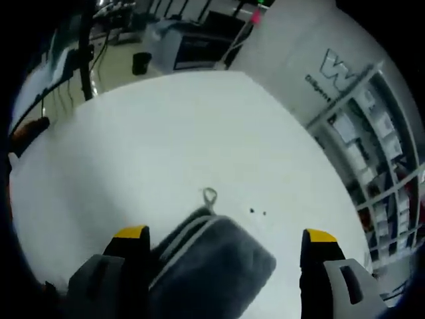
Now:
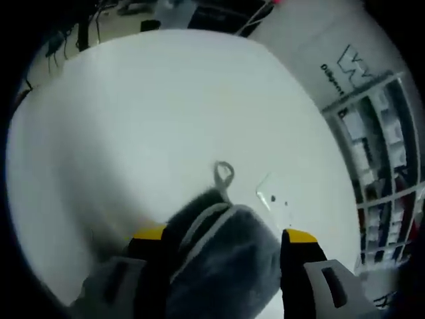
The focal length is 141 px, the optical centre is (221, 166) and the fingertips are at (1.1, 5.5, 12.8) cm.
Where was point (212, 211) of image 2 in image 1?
[195, 223]
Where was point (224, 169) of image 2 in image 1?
[210, 192]
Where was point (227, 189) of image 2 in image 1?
[213, 206]
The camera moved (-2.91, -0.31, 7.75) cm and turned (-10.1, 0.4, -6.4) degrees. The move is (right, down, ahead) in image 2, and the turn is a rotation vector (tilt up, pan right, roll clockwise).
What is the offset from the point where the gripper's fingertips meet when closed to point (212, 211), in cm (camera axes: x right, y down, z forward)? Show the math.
Same point in image 1: (195, 223)
Lens distortion: too large to triangulate
Depth by eye: about 13.6 cm
Right of the camera: about -0.9 cm
Down from the camera: about 4.5 cm
Offset = (right, down, depth) - fingertips = (-0.9, 4.5, 13.6) - (1.1, 5.5, 12.8) = (-2.0, -1.0, 0.8) cm
Between the fingers? maybe
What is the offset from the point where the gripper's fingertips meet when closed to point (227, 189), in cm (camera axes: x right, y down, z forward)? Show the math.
Same point in image 1: (213, 206)
Lens distortion: small
Corrected for the turn = (213, 206) rotated by (10.1, -0.4, 6.4) degrees = (209, 179)
Parallax in x = 209 - 227 = -18 px
Pixels from centre = 209 - 221 = -12 px
Depth = (focal length * move right - pixels from centre * move ahead) / parallax = (141 * (-2.91) - (-12) * 7.75) / (-18) = (-410.31 - (-93)) / (-18) = -317.31 / (-18) = 17.6 cm
Right of the camera = (x - centre x) * depth / focal length = (227 - 221) * 17.6 / 141 = 0.7 cm
Down from the camera = (y - centre y) * depth / focal length = (189 - 166) * 17.6 / 141 = 2.9 cm
Offset = (right, down, depth) - fingertips = (0.7, 2.9, 17.6) - (1.1, 5.5, 12.8) = (-0.4, -2.6, 4.8) cm
Between the fingers? no
